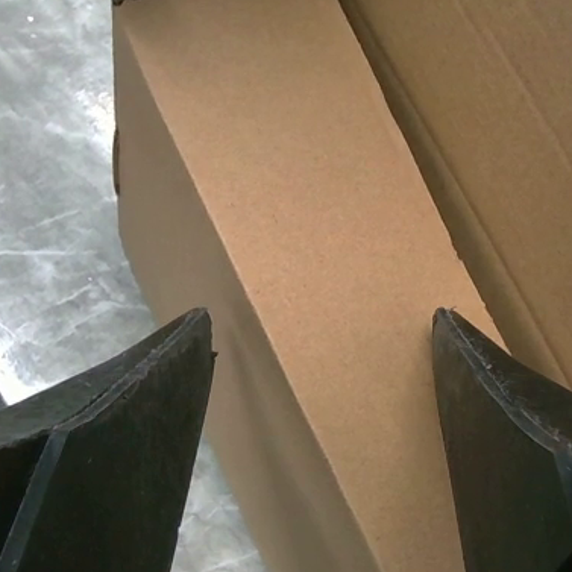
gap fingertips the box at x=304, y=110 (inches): 2.2
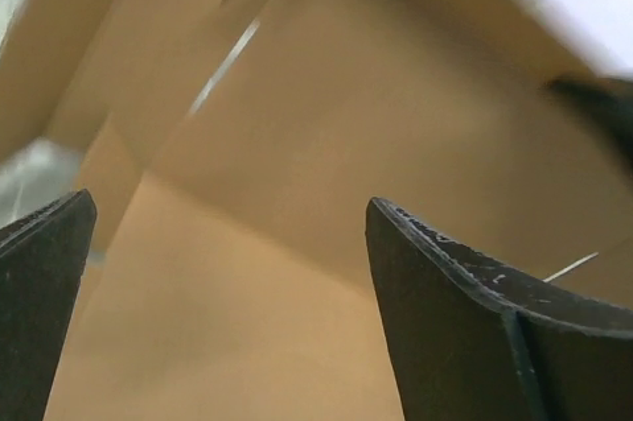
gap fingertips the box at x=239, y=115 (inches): 5.2
